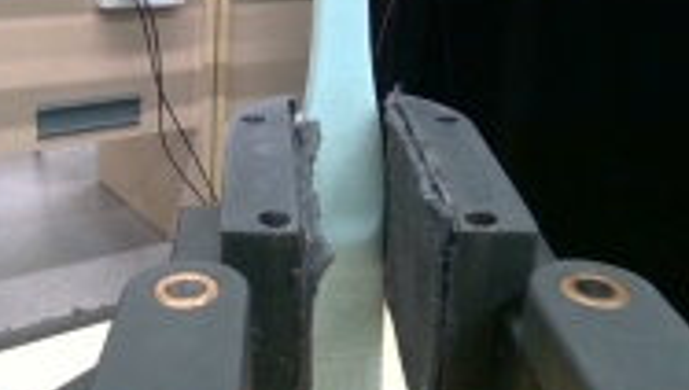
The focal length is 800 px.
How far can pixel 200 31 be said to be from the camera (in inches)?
61.66

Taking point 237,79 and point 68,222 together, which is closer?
point 237,79

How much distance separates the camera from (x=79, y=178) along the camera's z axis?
2.126 m

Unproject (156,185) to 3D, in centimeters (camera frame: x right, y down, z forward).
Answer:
(-44.6, -2.3, 185.9)

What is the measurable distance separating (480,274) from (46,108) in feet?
4.797

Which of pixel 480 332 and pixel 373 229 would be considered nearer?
pixel 480 332

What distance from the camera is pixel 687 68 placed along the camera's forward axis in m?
1.194

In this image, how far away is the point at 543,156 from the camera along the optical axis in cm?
144.2

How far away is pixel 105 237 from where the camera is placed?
1815mm

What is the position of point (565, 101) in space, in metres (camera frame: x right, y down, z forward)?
(0.368, -0.162, 1.384)

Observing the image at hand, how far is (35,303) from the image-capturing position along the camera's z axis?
60.38 inches

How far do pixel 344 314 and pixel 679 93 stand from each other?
3.998 ft

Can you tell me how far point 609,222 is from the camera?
1.344 metres

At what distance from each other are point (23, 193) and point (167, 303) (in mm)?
2106

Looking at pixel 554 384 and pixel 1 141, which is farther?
pixel 1 141

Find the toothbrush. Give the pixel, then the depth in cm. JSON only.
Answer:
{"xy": [340, 49], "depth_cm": 9.6}

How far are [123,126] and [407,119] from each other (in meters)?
1.510

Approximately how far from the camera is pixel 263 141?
96 millimetres
